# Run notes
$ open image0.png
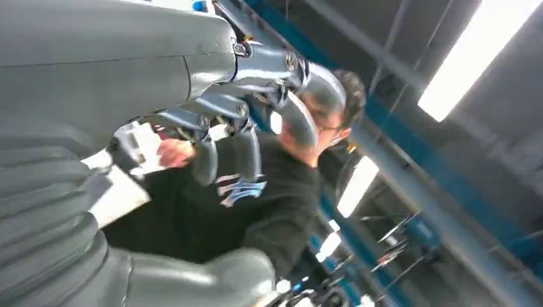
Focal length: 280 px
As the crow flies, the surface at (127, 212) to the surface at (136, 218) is 29 millimetres.
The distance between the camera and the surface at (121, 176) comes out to 602 millimetres.
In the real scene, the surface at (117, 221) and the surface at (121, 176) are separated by 168 millimetres, point to point.
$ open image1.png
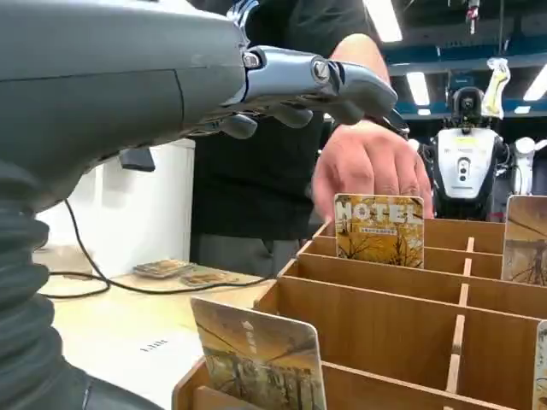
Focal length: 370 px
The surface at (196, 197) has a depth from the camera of 826 millimetres.
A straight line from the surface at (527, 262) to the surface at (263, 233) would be 645 millimetres long.
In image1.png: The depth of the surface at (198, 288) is 581 millimetres.
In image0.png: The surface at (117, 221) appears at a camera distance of 696 millimetres.
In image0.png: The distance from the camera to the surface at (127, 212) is 694 millimetres.
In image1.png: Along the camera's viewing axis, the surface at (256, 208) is 797 millimetres out.
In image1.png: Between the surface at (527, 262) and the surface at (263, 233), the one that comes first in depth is the surface at (527, 262).
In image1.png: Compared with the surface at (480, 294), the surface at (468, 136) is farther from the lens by 1753 millimetres.
